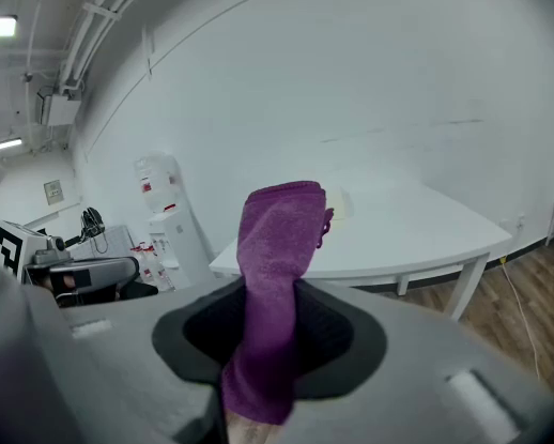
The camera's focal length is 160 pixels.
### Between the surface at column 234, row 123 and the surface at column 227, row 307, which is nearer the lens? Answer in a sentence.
Pretty sure it's the surface at column 227, row 307.

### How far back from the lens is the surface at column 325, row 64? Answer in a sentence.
I'd say 0.608m.

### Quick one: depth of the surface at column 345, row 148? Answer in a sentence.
It's 0.780m away.

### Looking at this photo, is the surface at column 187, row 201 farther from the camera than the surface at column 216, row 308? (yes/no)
yes

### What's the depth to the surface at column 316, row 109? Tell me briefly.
Looks like 0.733m.

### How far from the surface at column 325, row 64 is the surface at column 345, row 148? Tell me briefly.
approx 0.476m

